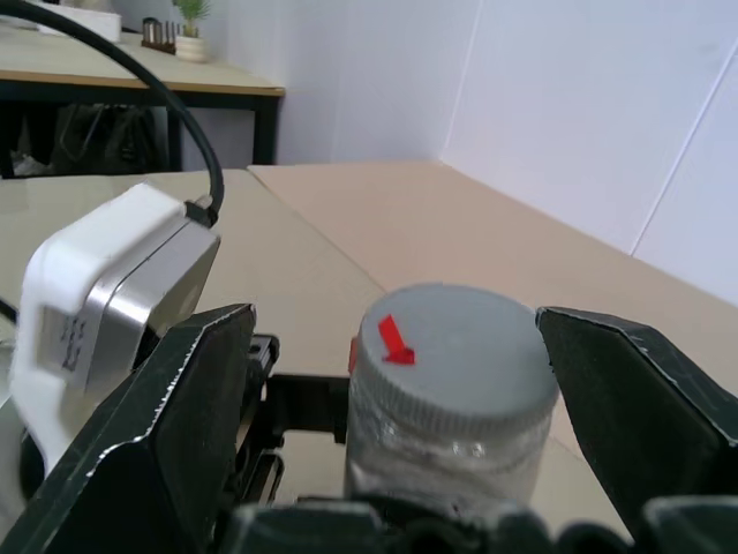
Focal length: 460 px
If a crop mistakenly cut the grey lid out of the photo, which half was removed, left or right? right
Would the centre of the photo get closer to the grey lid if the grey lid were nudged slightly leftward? yes
